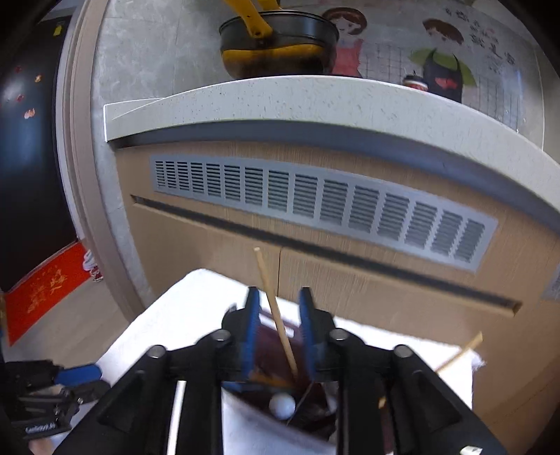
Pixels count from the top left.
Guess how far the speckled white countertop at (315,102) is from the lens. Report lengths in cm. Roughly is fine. Approximately 19 cm.
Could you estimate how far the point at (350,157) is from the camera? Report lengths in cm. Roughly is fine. Close to 22 cm.
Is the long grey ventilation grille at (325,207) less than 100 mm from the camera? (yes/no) no
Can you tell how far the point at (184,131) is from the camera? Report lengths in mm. Its depth is about 303 mm.
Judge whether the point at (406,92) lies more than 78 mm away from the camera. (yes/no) yes
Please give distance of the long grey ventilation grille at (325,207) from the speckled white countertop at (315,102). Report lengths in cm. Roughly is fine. 13 cm or so.
